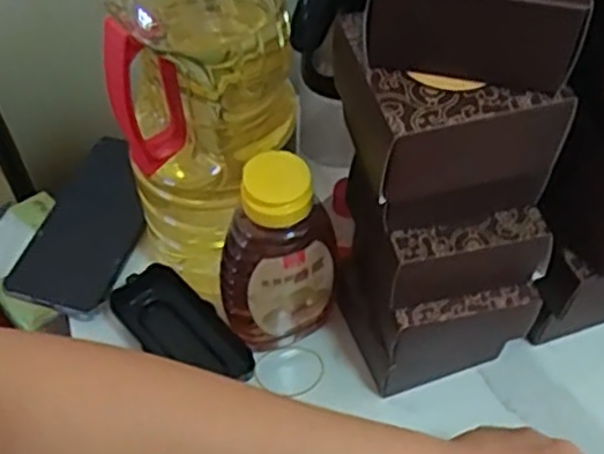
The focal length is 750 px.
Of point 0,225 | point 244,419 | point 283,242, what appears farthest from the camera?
point 0,225

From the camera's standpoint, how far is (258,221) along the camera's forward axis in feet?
1.357

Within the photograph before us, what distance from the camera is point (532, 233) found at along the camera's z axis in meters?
0.407

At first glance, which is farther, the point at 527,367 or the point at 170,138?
the point at 527,367

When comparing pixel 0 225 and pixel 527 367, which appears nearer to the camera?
pixel 527 367

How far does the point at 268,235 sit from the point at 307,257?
0.027 meters

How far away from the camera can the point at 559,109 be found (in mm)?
342

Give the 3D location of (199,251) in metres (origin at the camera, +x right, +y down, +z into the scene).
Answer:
(-0.076, 0.018, 0.552)

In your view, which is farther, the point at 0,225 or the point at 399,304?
the point at 0,225

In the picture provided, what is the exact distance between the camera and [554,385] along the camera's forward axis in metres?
0.502

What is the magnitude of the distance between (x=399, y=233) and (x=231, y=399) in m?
0.136

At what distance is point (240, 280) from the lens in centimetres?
45.4

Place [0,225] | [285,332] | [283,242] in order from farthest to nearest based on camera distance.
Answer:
[0,225], [285,332], [283,242]

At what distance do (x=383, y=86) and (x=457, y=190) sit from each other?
0.072 meters

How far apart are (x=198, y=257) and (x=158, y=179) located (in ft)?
0.347

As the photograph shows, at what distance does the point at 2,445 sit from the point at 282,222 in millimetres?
184

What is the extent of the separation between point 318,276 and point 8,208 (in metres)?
0.346

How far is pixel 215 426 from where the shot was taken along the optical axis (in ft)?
1.023

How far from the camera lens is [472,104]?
1.099 ft

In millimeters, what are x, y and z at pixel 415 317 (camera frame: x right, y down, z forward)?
(64, 52, 428)

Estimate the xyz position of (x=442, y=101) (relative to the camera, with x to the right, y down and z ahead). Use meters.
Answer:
(0.062, -0.055, 0.335)

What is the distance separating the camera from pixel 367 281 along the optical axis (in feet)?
1.505

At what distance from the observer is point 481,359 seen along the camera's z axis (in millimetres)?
508
